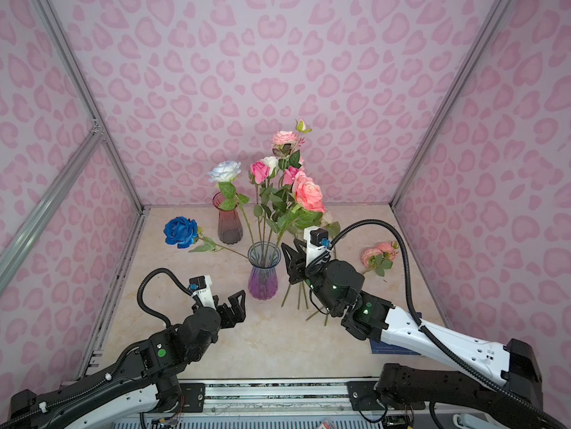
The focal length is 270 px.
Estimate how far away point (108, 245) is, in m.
1.047
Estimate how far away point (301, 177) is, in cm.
66.1
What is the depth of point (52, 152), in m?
0.753
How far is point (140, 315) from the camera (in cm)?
91.1
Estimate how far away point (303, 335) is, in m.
0.862
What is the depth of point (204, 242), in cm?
66.0
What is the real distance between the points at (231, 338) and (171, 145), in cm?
73.6
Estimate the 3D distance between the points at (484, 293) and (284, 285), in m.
0.603
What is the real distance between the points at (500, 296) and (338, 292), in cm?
59.4
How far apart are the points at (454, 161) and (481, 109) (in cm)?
17.2
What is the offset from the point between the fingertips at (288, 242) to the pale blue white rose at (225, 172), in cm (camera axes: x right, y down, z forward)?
-16.3, -18.0, -0.8
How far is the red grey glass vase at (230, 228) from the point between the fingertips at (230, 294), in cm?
34.1
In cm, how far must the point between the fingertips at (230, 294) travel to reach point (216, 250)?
14.9
